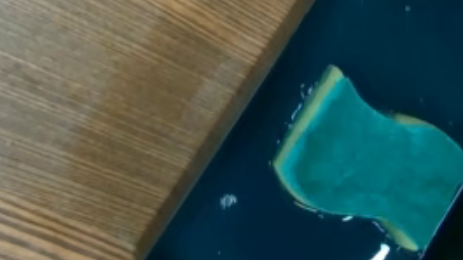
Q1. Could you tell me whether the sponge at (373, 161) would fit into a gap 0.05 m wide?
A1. No

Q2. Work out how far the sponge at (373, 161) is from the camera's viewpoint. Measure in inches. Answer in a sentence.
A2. The z-distance from the camera to the sponge at (373, 161) is 12.7 in.

